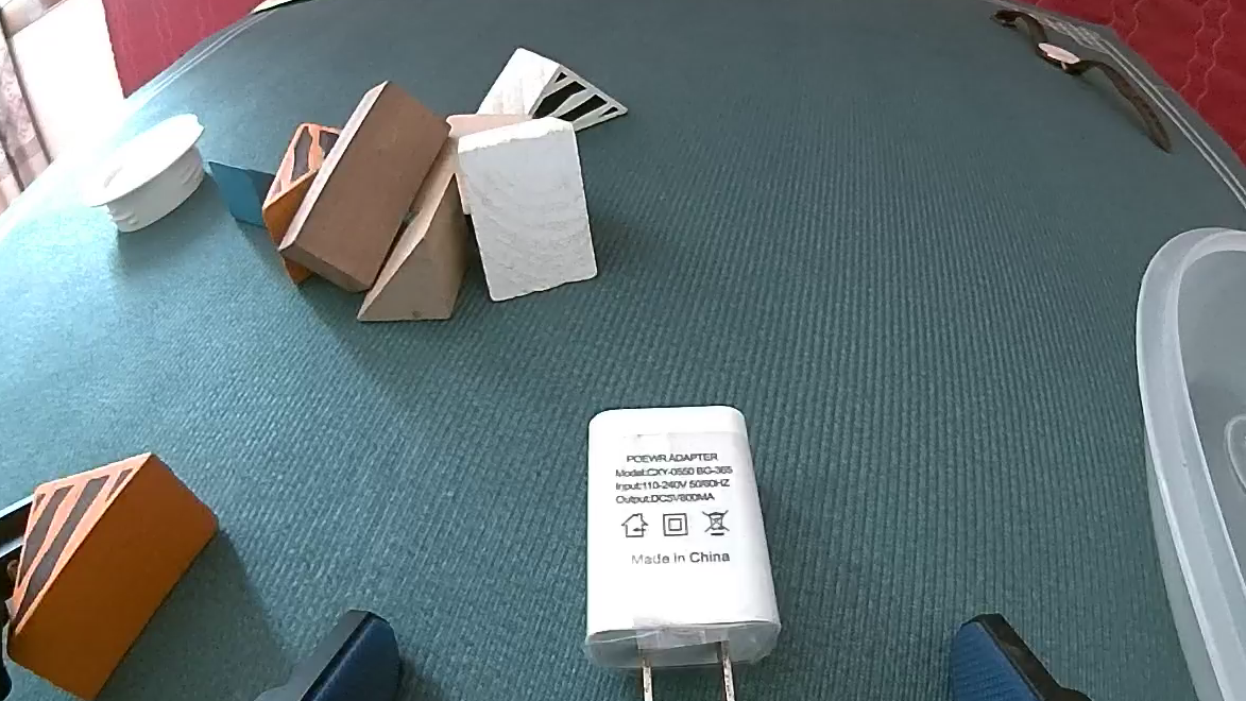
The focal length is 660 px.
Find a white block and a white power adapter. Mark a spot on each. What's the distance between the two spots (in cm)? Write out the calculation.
White block: pixel (519, 173), depth ~ 15.0 cm
White power adapter: pixel (679, 561), depth ~ 9.9 cm
Difference across the image ~ 9.1 cm
Depth difference = 15.0 - 9.9 = 5.1 cm
Distance = sqrt(difference across the image**2 + depth difference**2) = sqrt(9.1**2 + 5.1**2) = 10.4 cm
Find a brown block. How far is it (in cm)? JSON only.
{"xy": [342, 231], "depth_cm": 15.3}
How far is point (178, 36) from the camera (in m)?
0.536
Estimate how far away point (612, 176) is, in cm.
20.0
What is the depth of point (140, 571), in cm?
10.1
